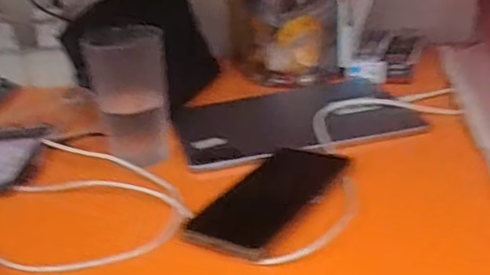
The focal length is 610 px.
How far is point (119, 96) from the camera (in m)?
0.610
